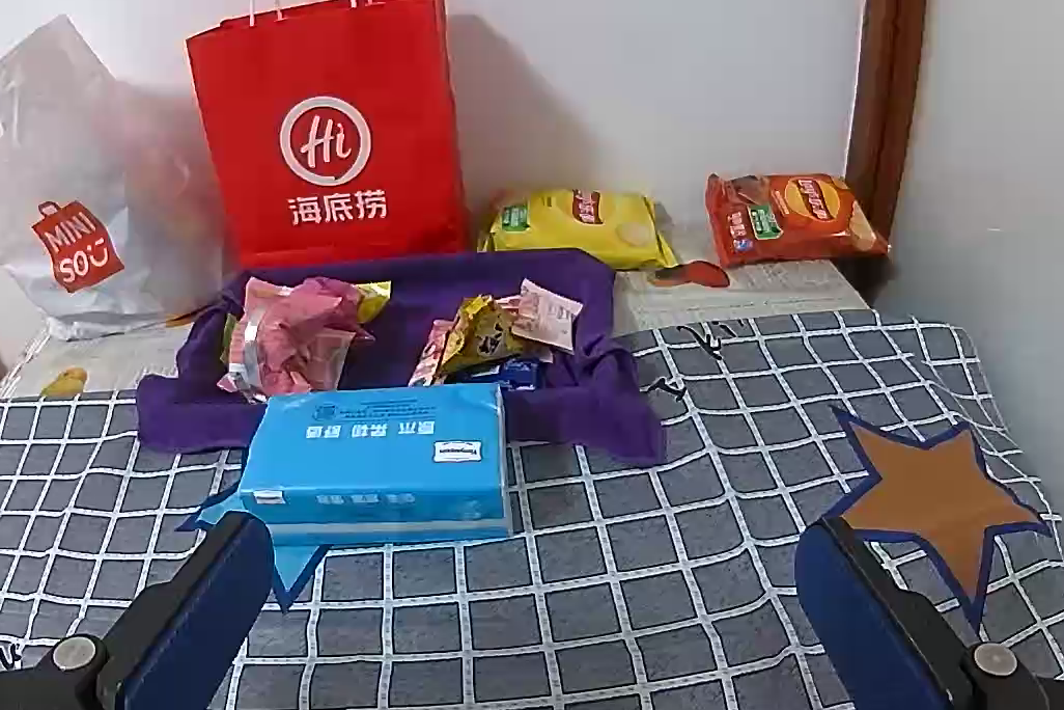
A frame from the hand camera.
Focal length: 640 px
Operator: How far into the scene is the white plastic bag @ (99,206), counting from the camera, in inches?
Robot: 19.1 in
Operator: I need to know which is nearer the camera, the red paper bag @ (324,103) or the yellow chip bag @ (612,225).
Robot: the red paper bag
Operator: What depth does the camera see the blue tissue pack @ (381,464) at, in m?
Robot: 0.349 m
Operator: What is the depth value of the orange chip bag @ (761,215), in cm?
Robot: 63.5 cm
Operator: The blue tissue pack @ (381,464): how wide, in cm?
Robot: 9.4 cm
